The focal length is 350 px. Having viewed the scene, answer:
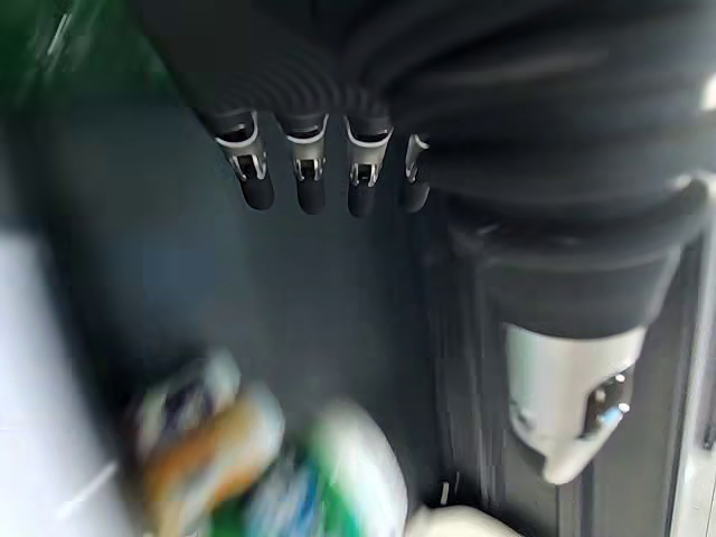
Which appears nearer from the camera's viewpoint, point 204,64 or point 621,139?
point 621,139

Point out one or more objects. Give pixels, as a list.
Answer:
- blurred jars (335,480)

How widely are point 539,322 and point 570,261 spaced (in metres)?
0.01

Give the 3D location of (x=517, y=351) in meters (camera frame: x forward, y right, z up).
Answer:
(0.072, 0.031, -0.013)

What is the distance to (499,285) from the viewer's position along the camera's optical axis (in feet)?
0.21

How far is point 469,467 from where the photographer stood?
1.766ft

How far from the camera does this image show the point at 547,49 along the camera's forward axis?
4.0cm

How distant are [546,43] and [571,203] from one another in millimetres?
20

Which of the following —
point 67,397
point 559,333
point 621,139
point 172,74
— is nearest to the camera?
point 621,139

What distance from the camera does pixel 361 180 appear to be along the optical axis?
16.8 cm

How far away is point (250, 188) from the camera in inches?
6.55

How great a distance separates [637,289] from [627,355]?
0.050 ft

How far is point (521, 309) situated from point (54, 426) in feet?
0.59

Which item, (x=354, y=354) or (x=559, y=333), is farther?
(x=354, y=354)

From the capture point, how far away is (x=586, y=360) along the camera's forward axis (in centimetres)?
6.3

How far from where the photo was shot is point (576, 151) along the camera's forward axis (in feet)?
0.15

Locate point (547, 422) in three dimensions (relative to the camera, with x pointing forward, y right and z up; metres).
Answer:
(0.078, 0.040, -0.030)

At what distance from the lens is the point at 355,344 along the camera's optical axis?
419 mm
